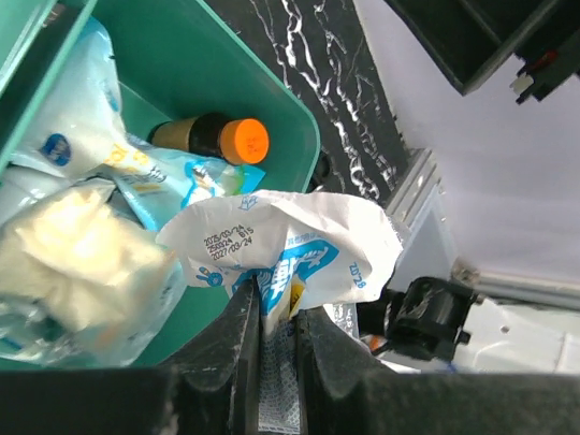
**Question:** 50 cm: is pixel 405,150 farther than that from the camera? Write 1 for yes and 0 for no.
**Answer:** 1

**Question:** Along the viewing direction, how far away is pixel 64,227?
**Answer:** 21.0 cm.

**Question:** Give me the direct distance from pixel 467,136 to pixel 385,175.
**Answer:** 14.3 cm.

